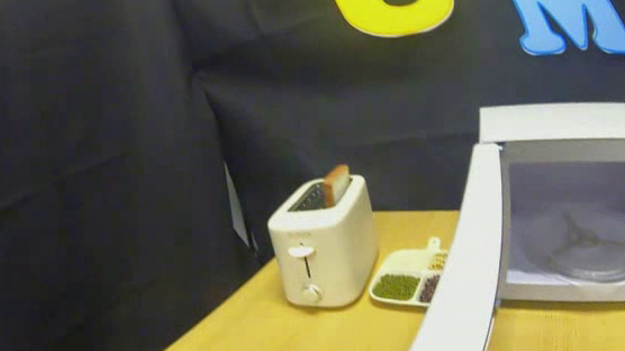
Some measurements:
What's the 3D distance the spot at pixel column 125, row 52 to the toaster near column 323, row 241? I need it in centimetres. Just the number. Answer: 71.8
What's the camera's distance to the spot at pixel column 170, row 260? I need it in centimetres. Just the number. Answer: 83.4
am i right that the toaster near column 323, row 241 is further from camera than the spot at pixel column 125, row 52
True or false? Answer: False.
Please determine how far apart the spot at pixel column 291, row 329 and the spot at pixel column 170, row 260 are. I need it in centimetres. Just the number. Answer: 46.0
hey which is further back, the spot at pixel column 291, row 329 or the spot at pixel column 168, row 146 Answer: spot at pixel column 168, row 146
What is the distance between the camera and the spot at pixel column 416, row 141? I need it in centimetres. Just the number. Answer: 85.1
